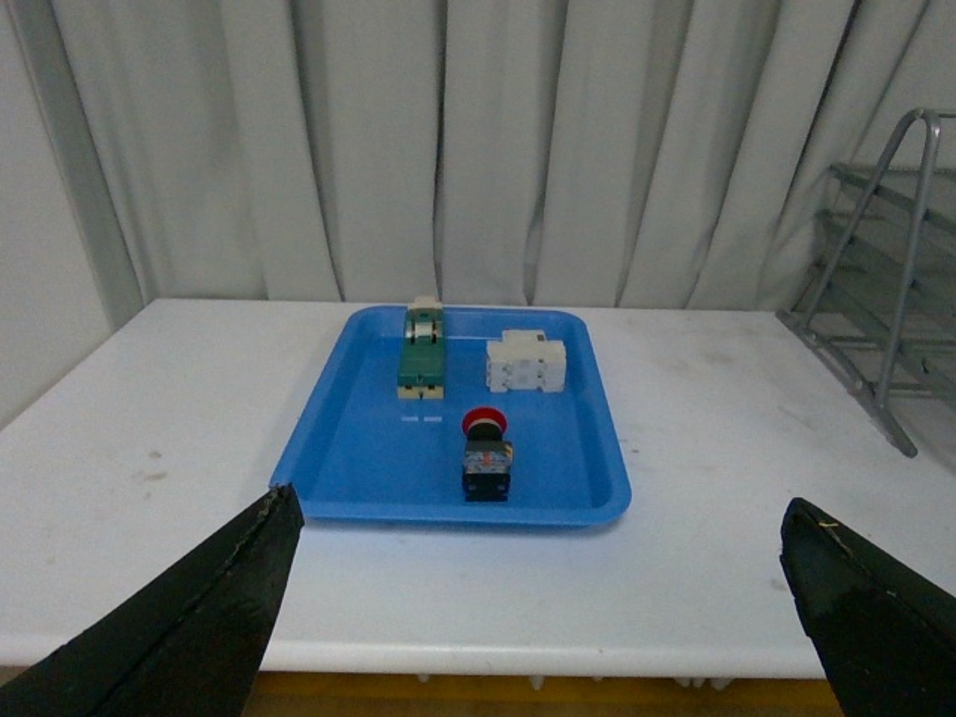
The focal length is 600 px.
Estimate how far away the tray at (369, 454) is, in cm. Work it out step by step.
Physical size ≈ 26.5 cm
Edges: (304, 412), (611, 420)
Size in the image = √((611 − 304)² + (420 − 412)²) = 307 px
Distance = focal length × physical size / size in the image = 600 × 26.5 / 307 = 51.8 cm
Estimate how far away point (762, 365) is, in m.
0.656
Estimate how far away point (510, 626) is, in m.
0.374
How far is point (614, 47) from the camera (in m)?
0.589
